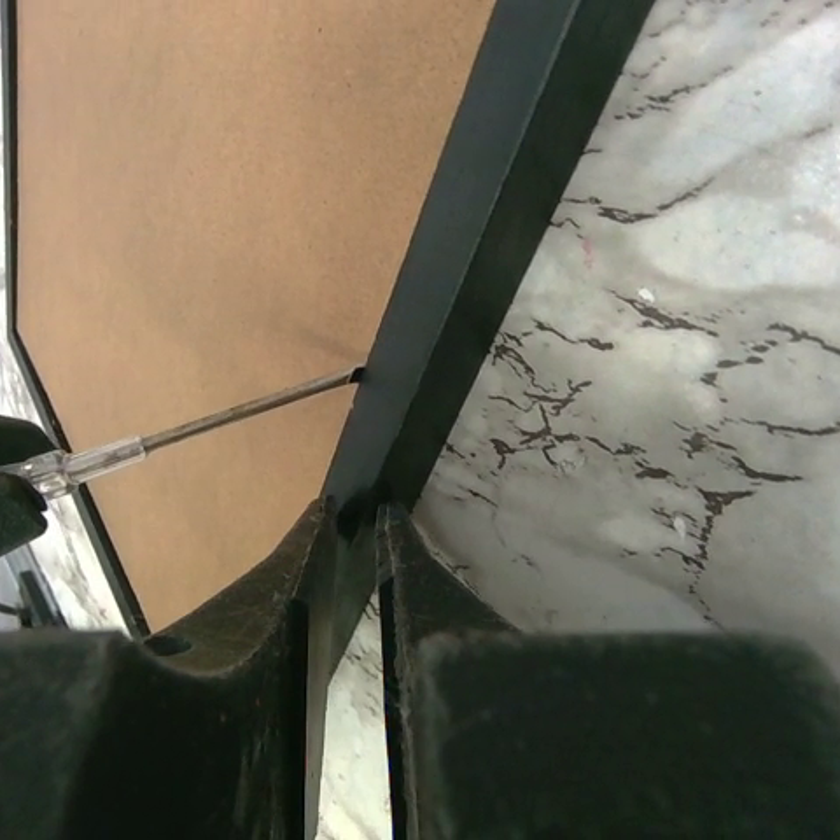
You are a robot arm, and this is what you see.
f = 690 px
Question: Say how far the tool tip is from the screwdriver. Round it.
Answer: 6 cm

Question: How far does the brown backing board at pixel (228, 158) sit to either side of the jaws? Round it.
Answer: 4 cm to the left

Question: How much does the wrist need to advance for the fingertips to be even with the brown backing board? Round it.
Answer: 10 cm

